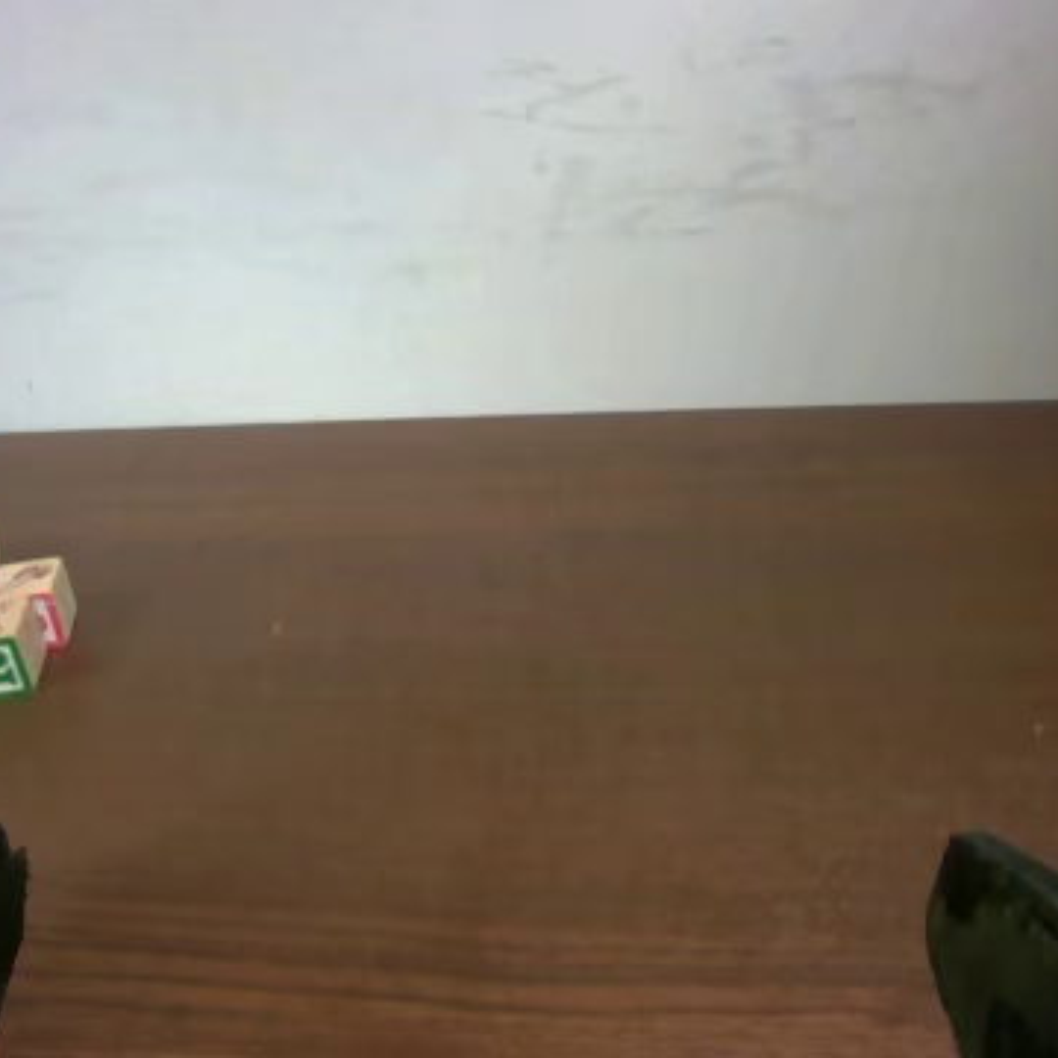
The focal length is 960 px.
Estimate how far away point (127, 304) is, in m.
0.605
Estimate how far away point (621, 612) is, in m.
0.425
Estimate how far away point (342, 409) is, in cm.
63.3
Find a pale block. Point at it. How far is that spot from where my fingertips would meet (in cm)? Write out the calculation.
Where the fingertips would meet: pixel (468, 875), depth: about 9.5 cm
Pale block: pixel (24, 577), depth: about 42.3 cm
Ahead = object depth - fingertip depth = 42.3 - 9.5 = 32.8 cm
Right of the fingertips: about -19.8 cm
Down from the fingertips: about -1.2 cm
Distance = sqrt(ahead^2 + right^2 + down^2) = sqrt(32.8^2 + (-19.8)^2 + (-1.2)^2) = 38.3 cm
